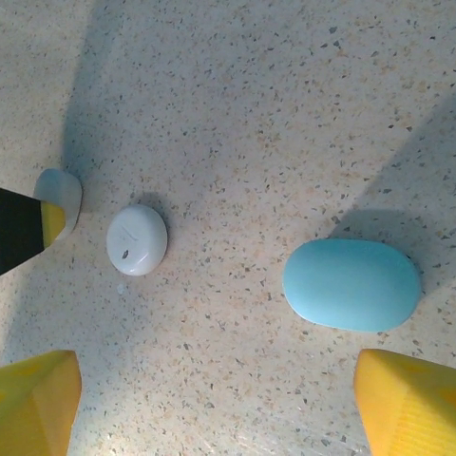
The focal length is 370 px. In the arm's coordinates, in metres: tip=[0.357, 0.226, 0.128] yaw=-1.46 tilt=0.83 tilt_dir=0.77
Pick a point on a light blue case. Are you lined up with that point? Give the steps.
Light blue case: at (352, 283)
Going straight down, the gripper lands at: (343, 329)
Offset right in the picture ≈ 0.013 m
Offset up in the picture ≈ 0.023 m
Picture right, in the arm's axes = (cos(yaw), sin(yaw)) = (cos(-1.46), sin(-1.46)) = (0.111, -0.994)
Picture up, in the arm's axes = (-sin(yaw), cos(yaw)) = (0.994, 0.111)
Move = offset right × picture right + offset up × picture up = 0.013 × (0.111, -0.994) + 0.023 × (0.994, 0.111) = (0.024, -0.010) m
New position = tip + move = (0.357, 0.226) + (0.024, -0.010) = (0.381, 0.216) m
Length of the move = √(0.024² + (-0.010)²) = 0.026 m
Lined up (within 0.02 m)? 0.026 ≥ 0.02, so no
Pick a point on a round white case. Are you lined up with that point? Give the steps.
Round white case: at (137, 239)
Going straight down, the gripper lands at: (343, 329)
Offset right in the picture ≈ -0.125 m
Offset up in the picture ≈ 0.054 m
Picture right, in the arm's axes = (cos(yaw), sin(yaw)) = (cos(-1.46), sin(-1.46)) = (0.111, -0.994)
Picture up, in the arm's axes = (-sin(yaw), cos(yaw)) = (0.994, 0.111)
Move = offset right × picture right + offset up × picture up = -0.125 × (0.111, -0.994) + 0.054 × (0.994, 0.111) = (0.040, 0.130) m
New position = tip + move = (0.357, 0.226) + (0.040, 0.130) = (0.397, 0.356) m
Length of the move = √(0.040² + 0.130²) = 0.136 m
Lined up (within 0.02 m)? 0.136 ≥ 0.02, so no
